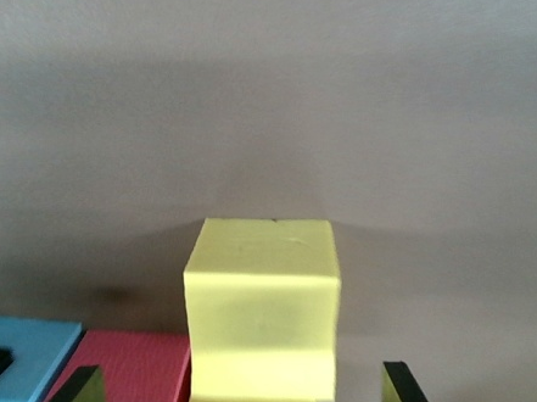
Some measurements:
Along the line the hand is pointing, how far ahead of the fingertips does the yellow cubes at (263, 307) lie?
Roughly 0.022 meters.
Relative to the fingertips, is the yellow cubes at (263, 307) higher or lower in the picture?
Higher.
